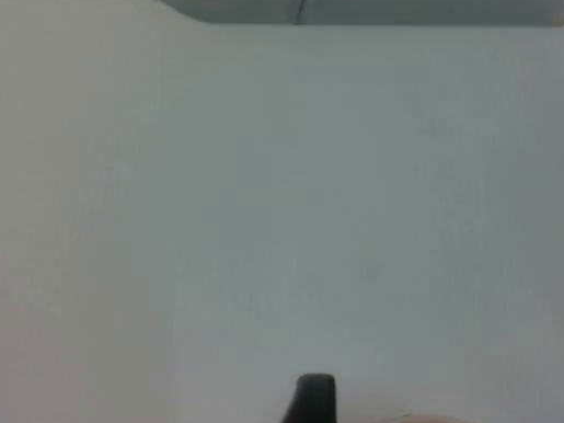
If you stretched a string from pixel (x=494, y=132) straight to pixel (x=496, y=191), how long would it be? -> Roughly 0.058 m.
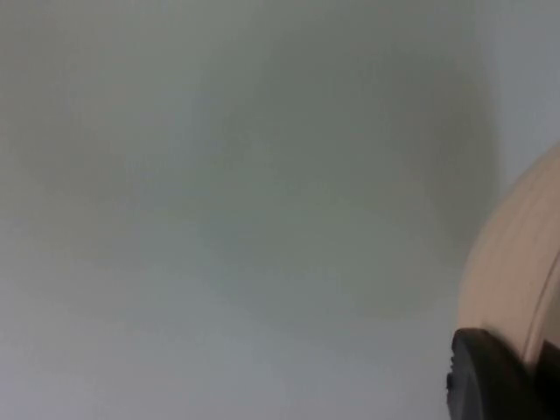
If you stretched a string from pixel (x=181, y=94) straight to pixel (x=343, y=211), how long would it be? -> Roughly 0.090 m.
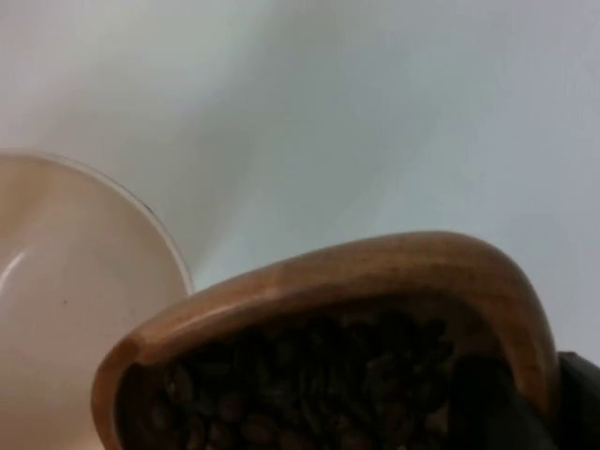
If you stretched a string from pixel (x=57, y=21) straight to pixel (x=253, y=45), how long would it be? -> Roughly 0.119 m.
